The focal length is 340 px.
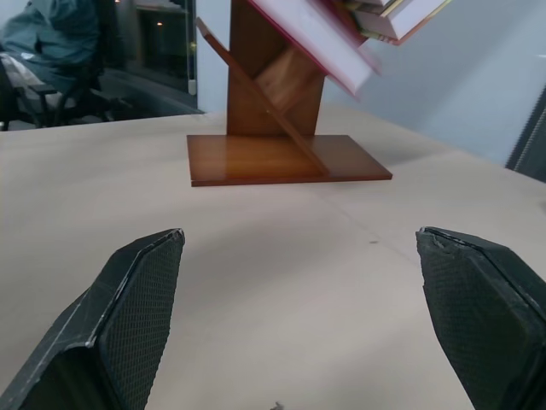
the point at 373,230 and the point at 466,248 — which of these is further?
the point at 373,230

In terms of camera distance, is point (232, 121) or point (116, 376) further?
point (232, 121)

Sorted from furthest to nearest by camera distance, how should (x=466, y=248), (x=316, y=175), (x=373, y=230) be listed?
(x=316, y=175) > (x=373, y=230) > (x=466, y=248)

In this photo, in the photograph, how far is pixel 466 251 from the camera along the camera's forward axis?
76 millimetres

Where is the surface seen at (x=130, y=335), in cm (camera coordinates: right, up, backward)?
(-2.6, -2.5, -6.6)

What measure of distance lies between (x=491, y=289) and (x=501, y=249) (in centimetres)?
1.4

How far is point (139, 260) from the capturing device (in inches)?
2.89

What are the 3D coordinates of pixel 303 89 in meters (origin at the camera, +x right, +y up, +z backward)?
(0.048, 0.150, -0.434)

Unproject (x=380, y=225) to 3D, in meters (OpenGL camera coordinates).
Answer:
(0.135, -0.024, -0.398)

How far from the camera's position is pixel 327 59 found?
38.7 centimetres

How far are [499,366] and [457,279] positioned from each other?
0.020 meters

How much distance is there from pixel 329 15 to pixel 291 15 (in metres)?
0.065

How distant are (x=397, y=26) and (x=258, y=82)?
24.0cm

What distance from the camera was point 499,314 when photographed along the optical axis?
0.064 metres

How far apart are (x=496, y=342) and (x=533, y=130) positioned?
845 mm

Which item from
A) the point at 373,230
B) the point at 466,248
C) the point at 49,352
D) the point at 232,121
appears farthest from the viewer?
the point at 232,121

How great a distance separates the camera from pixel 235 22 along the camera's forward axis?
51.8 centimetres

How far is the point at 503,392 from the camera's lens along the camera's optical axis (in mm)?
63

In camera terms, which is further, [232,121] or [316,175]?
[232,121]

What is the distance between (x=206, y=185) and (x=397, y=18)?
292mm

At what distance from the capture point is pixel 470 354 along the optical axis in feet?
0.237

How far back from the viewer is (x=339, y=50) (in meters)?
0.394

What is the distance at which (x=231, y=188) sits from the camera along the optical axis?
450 mm
